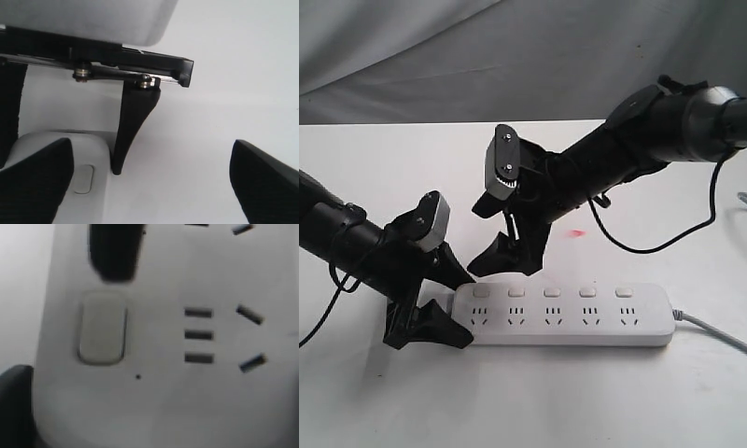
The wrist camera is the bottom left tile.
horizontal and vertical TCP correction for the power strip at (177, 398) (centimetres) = 0.1 right, 1.5 up
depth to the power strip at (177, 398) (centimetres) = 10.1
